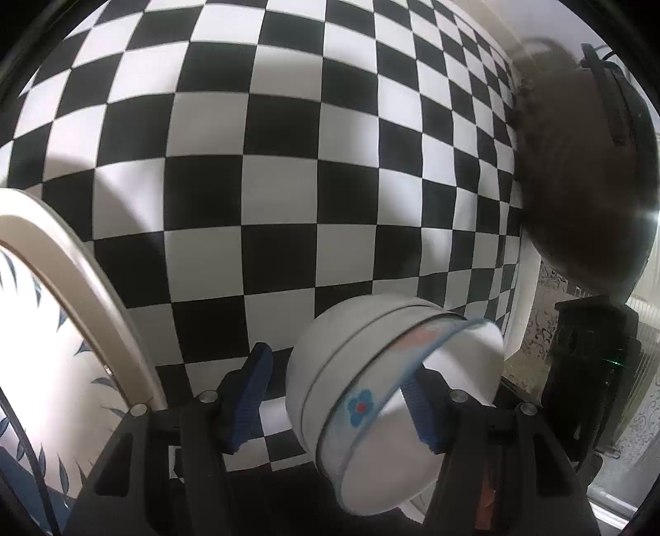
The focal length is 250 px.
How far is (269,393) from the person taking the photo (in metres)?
0.160

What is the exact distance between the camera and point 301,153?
0.130 metres

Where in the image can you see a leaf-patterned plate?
(50, 330)

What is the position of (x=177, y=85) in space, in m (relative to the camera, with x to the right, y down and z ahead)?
(-0.082, -0.103, 0.086)

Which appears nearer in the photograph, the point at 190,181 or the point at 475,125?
the point at 190,181

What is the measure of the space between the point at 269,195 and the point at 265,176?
0.011 m

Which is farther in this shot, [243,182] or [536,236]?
[536,236]

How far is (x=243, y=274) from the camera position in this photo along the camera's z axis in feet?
0.439

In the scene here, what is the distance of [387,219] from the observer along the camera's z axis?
168 millimetres

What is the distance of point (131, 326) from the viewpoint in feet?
0.256

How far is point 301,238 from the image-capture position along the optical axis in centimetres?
14.4

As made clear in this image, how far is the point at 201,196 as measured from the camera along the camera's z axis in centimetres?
11.3

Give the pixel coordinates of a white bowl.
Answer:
[371,396]

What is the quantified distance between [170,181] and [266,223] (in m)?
0.058

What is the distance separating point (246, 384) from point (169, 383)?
84 mm

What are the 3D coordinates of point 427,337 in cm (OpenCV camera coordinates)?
(3.8, 2.3, 9.1)

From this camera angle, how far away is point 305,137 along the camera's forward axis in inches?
5.05

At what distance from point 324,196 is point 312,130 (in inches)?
1.63

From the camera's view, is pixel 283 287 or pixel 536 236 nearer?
pixel 283 287
